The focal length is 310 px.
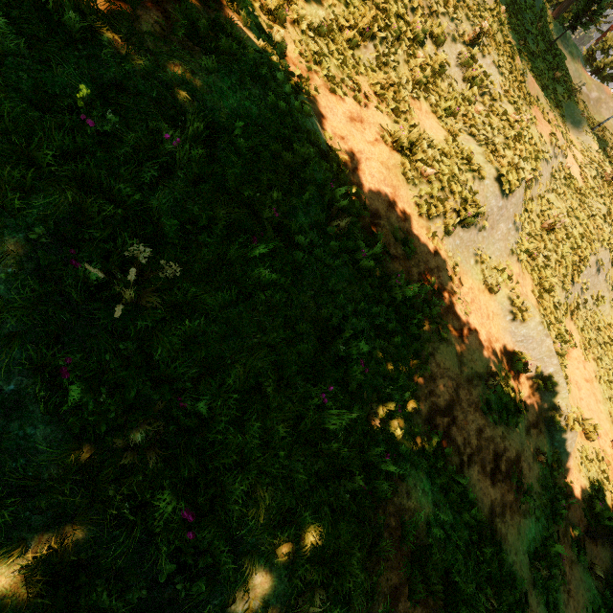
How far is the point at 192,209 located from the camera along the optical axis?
295 centimetres

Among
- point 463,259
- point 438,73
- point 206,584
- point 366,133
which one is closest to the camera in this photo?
point 206,584

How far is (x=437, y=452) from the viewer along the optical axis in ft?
17.2

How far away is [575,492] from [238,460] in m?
11.3

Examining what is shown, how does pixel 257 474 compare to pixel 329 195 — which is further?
pixel 329 195

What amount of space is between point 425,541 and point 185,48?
21.9ft

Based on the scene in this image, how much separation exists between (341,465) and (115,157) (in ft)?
12.4

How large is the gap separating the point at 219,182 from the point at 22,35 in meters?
1.92

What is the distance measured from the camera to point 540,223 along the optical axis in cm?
1288

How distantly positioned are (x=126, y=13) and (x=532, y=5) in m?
27.8

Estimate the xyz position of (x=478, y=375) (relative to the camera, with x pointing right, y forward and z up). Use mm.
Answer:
(4143, 7387, -1674)

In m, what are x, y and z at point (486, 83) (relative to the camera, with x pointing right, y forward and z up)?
(6.36, 10.86, 7.89)

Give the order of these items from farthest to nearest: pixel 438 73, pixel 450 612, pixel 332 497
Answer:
1. pixel 438 73
2. pixel 450 612
3. pixel 332 497

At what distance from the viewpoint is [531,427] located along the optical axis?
8.48 metres

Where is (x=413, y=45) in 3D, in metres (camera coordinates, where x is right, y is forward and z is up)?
(3.32, 9.52, 8.11)

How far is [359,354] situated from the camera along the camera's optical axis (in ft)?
14.8

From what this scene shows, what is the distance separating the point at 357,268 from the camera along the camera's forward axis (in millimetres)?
5277

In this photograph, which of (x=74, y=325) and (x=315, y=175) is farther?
(x=315, y=175)

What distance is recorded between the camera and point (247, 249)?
10.5 ft

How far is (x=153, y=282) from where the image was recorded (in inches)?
107

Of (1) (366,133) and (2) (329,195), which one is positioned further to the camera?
(1) (366,133)

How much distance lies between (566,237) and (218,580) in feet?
54.5

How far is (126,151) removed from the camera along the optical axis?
2826mm
